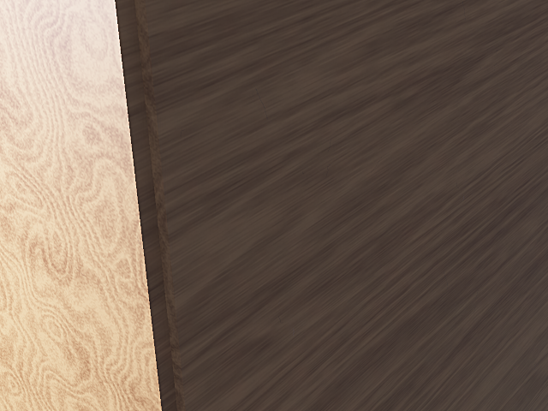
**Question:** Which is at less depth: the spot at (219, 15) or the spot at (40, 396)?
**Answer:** the spot at (219, 15)

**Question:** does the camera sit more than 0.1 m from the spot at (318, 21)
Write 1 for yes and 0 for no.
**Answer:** 1

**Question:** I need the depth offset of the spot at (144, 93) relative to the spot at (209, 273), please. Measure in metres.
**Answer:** approximately -0.033 m

